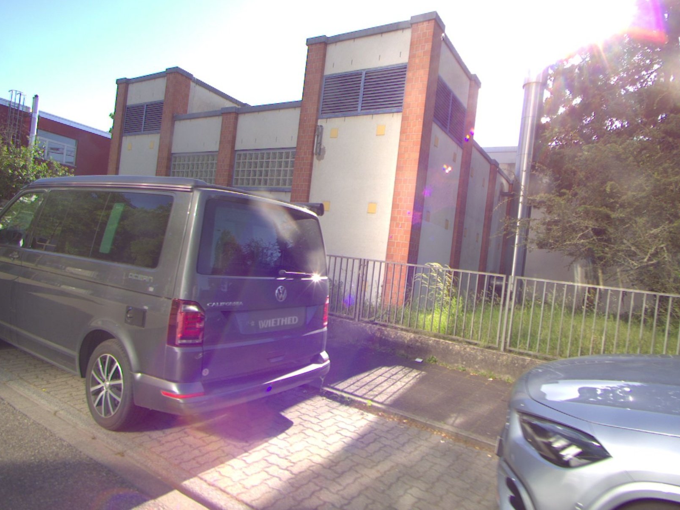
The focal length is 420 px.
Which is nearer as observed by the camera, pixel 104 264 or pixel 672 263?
pixel 104 264

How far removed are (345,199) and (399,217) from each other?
1.51 metres

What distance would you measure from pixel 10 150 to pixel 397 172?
91.7ft

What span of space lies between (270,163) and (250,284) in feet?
26.1

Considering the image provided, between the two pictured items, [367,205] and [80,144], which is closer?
[367,205]

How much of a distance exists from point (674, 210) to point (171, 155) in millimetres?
12664

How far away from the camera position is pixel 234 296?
319cm

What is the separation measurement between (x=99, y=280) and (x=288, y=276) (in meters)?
1.47

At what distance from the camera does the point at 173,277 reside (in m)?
3.00

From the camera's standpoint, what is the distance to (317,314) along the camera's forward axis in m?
3.93

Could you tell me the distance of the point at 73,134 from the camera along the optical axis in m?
33.3

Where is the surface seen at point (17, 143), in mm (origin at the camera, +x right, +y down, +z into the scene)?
(-22063, -7299, 30568)

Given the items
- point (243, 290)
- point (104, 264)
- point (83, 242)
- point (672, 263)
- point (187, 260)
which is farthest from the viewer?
point (672, 263)

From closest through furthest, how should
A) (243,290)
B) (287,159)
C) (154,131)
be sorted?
1. (243,290)
2. (287,159)
3. (154,131)

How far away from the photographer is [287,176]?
10.4 metres

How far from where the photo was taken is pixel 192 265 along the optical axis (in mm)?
2989

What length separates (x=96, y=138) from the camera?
34635mm

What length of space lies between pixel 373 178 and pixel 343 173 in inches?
32.9

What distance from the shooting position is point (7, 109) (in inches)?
1182

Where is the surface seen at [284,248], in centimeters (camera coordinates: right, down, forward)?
(-47, -5, 362)

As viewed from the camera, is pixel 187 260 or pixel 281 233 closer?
pixel 187 260

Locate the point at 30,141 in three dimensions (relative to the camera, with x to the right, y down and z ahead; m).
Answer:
(-20.02, -7.08, 28.85)

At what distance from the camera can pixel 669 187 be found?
22.7 ft
